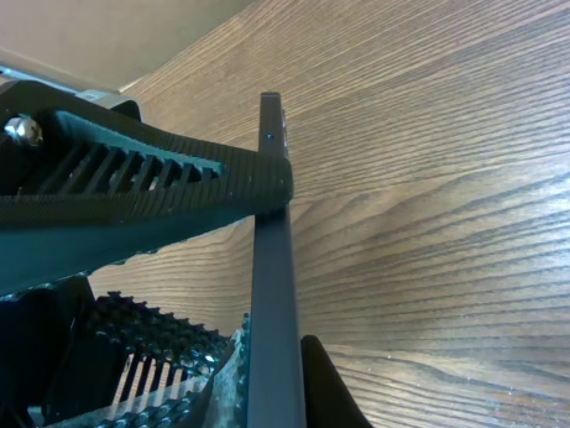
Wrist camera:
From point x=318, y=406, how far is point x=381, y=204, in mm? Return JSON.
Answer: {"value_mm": 258}
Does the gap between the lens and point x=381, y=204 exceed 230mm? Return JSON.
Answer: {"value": true}
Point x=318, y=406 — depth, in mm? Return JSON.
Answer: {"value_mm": 62}
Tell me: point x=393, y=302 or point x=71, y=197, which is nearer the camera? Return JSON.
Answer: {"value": "point x=71, y=197"}
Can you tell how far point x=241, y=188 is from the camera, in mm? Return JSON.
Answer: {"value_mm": 86}
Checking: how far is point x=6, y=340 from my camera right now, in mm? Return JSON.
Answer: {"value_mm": 115}
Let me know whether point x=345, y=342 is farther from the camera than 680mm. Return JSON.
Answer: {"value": false}
